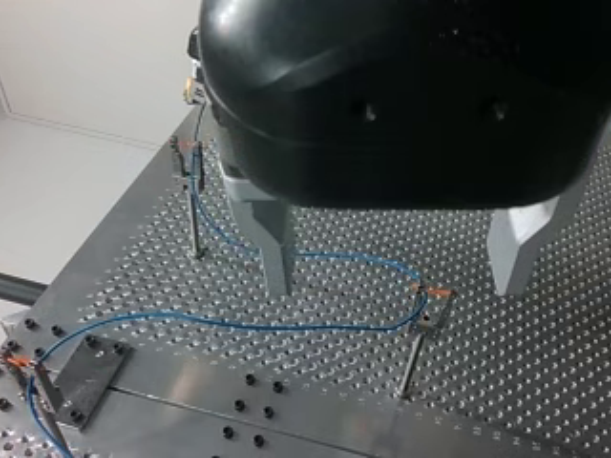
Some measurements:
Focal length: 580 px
distance camera pixel 270,336
[1] 39.4 cm
[2] 64.5 cm

[2] 64.5 cm

distance camera pixel 484,264
[1] 139.4 cm
[2] 259.7 cm
[3] 74.9 cm

[3] 74.9 cm

distance camera pixel 44,342
[1] 16.3 cm
[2] 31.9 cm
[3] 62.4 cm

[3] 62.4 cm

